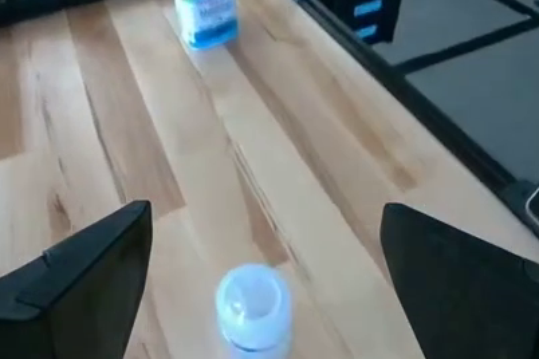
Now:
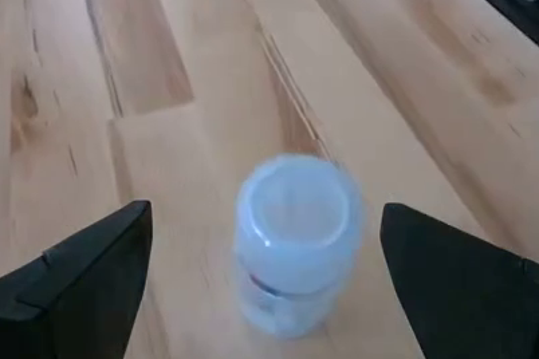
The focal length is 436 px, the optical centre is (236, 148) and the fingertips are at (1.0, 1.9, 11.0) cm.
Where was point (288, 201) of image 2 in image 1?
[246, 295]
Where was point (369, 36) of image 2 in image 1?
[311, 140]
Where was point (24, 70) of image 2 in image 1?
[56, 191]
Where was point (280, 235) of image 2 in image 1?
[242, 316]
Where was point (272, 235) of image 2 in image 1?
[238, 316]
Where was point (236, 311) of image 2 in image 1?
out of view
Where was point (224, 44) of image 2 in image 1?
[204, 158]
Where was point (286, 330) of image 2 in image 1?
out of view
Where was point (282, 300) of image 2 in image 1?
[255, 354]
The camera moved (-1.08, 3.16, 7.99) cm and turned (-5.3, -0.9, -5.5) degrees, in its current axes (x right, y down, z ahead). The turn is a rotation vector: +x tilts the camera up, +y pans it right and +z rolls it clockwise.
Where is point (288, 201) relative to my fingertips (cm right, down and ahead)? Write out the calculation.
In image 1: (246, 295)
Lens distortion: small
Without the rotation = (246, 295) rotated by (5.3, 0.9, 5.5) degrees = (241, 252)
Shift in y = 252 − 201 = 51 px
Pixels from centre = 252 − 148 = 104 px
Depth = (focal length × move down − pixels from centre × move ahead) ÷ shift = (436 × 3.16 − 104 × 7.99) ÷ 51 = (1377.76 − 830.96) ÷ 51 = 546.8 ÷ 51 = 10.7 cm
Right of the camera = (x − centre x) × depth ÷ focal length = (288 − 236) × 10.7 ÷ 436 = 1.3 cm
Down from the camera = (y − centre y) × depth ÷ focal length = (201 − 148) × 10.7 ÷ 436 = 1.3 cm
From the fingertips = (right, down, depth) − fingertips = (1.3, 1.3, 10.7) − (1.0, 1.9, 11.0) = (0.3, -0.6, -0.3) cm
If I closed now, would that point be between the fingertips? yes
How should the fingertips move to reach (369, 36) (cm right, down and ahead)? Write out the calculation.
In image 1: (311, 140)
Lens distortion: small
Without the rotation = (311, 140) rotated by (5.3, 0.9, 5.5) degrees = (321, 107)
Shift in y = 107 − 36 = 71 px
Pixels from centre = 107 − 148 = -41 px
Depth = (focal length × move down − pixels from centre × move ahead) ÷ shift = (436 × 3.16 − (-41) × 7.99) ÷ 71 = (1377.76 − (-327.59)) ÷ 71 = 1705.35 ÷ 71 = 24.0 cm
Right of the camera = (x − centre x) × depth ÷ focal length = (369 − 236) × 24.0 ÷ 436 = 7.3 cm
Down from the camera = (y − centre y) × depth ÷ focal length = (36 − 148) × 24.0 ÷ 436 = -6.2 cm
From the fingertips = (right, down, depth) − fingertips = (7.3, -6.2, 24.0) − (1.0, 1.9, 11.0) = (6.3, -8.1, 13.0) cm
If I closed now, would that point be between the fingertips? no
